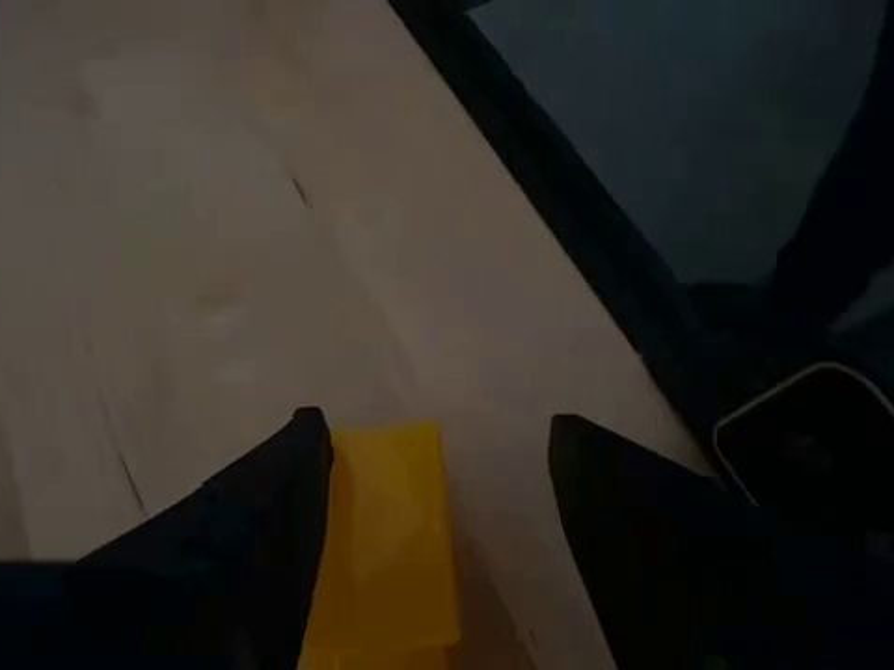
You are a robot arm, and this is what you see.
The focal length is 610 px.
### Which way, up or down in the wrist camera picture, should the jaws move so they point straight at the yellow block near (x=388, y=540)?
Down.

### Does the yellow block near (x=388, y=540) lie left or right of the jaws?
Left.

